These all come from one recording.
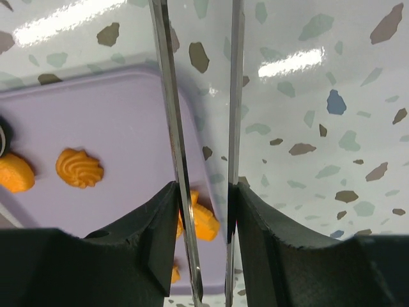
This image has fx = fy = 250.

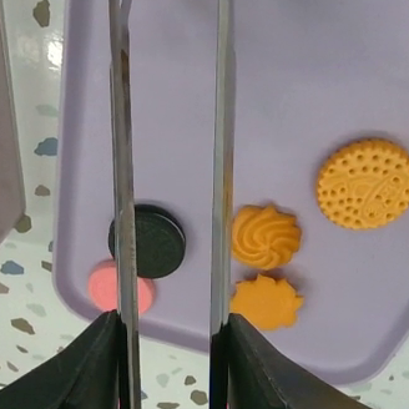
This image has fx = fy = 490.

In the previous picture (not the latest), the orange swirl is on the left.
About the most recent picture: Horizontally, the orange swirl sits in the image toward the right.
